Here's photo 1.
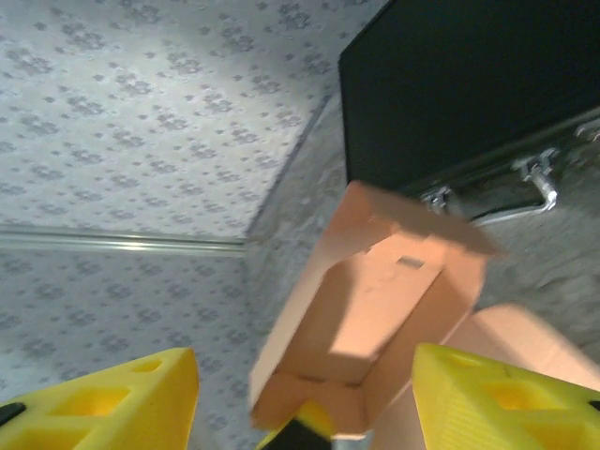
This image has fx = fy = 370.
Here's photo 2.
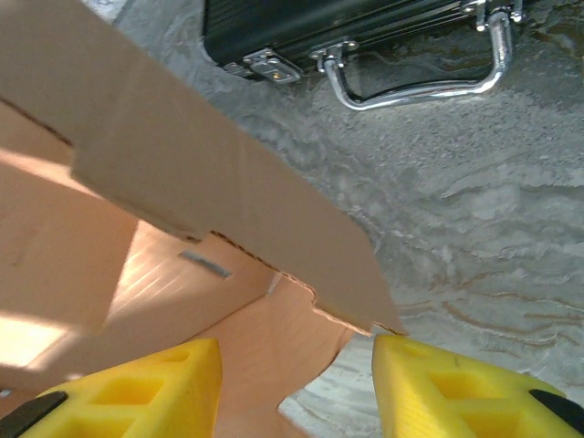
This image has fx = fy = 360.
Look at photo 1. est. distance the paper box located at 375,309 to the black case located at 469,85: 186 mm
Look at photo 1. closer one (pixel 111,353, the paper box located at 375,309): the paper box located at 375,309
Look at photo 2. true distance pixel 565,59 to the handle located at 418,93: 69 mm
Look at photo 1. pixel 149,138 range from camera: 644 mm
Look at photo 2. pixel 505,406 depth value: 59 mm
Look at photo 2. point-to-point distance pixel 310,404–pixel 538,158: 214 mm
